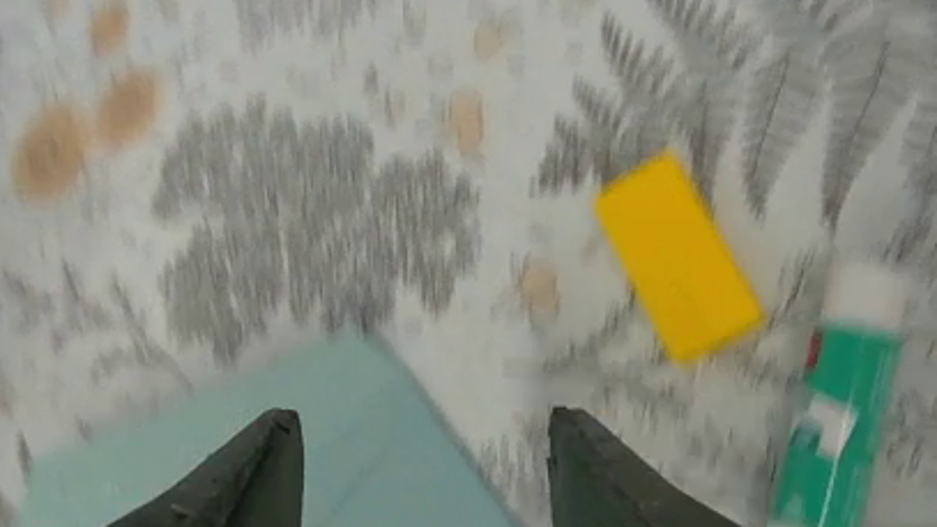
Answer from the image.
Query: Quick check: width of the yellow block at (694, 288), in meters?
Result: Approximately 0.024 meters
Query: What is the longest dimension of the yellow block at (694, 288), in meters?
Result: Approximately 0.050 meters
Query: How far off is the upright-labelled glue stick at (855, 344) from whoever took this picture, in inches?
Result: Approximately 8.5 inches
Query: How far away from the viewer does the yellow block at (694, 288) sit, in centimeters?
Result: Approximately 24.7 centimeters
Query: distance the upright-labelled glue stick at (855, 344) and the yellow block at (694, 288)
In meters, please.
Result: Approximately 0.044 meters
